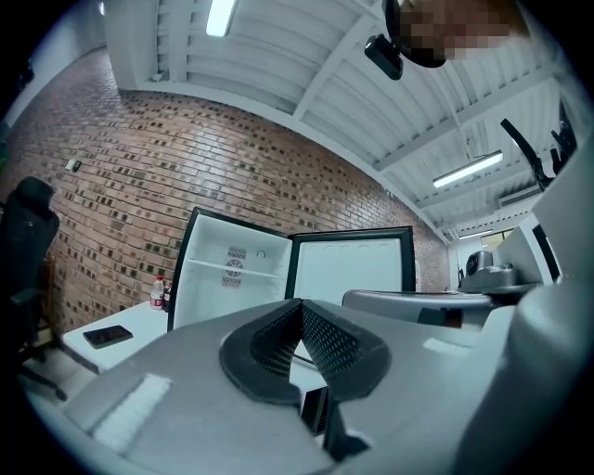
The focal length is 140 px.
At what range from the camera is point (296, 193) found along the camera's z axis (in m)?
1.11

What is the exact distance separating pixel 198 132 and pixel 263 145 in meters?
0.55

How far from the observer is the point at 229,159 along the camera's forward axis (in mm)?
909

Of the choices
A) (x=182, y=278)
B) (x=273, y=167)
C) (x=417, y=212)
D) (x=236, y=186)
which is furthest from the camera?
(x=417, y=212)

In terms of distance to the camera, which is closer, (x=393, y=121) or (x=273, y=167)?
(x=273, y=167)

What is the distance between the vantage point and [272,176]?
1040 mm

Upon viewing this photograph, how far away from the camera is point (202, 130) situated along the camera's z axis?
840 mm

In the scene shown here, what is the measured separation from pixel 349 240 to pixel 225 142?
1.16 m

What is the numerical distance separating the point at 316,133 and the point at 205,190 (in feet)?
4.54

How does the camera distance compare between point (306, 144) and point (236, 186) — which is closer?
point (236, 186)

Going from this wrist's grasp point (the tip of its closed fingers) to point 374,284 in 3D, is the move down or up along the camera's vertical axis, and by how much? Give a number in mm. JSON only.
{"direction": "down", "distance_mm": 86}

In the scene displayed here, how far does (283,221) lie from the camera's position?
1004 mm

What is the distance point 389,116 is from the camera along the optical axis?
122.1cm

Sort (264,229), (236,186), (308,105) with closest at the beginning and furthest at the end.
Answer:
(264,229) → (236,186) → (308,105)

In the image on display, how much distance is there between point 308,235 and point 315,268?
0.13 meters

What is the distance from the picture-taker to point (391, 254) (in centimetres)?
35.1

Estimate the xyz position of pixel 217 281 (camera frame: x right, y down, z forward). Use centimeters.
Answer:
(-37.0, 21.9, 57.4)

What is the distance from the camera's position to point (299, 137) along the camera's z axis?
1.28m

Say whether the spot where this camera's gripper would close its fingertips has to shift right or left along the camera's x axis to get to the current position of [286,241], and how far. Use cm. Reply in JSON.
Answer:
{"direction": "left", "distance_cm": 5.6}

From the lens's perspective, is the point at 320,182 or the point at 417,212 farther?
the point at 417,212

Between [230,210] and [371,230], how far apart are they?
81.4 centimetres

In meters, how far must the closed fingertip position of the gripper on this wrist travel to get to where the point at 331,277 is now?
0.34

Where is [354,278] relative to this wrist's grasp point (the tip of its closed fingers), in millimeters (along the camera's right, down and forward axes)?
(158, 79, 277)

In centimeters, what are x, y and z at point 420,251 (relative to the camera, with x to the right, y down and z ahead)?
(237.2, 34.4, 217.4)

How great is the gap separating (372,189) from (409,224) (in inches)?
45.34

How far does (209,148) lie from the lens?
0.85 metres

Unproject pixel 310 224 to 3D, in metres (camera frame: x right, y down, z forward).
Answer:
(0.100, -0.081, 1.108)
